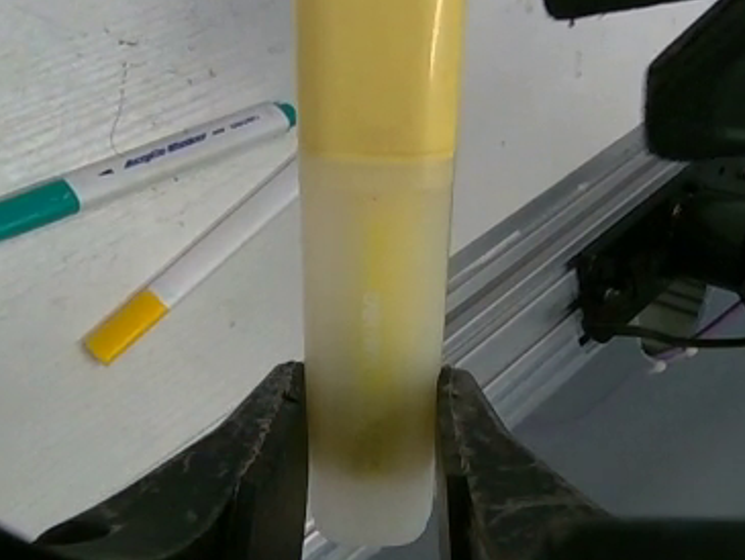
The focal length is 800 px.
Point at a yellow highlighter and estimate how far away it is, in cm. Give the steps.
Position in the image: (376, 268)
Opposite edges: (301, 190), (452, 190)
Size in the image = 452 - 301 = 151 px
True size ~ 2.2 cm
Depth = focal length * true size / size in the image = 800 * 2.2 / 151 = 11.7 cm
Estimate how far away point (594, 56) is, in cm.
44.4
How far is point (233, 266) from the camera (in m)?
0.327
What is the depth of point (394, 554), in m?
0.453
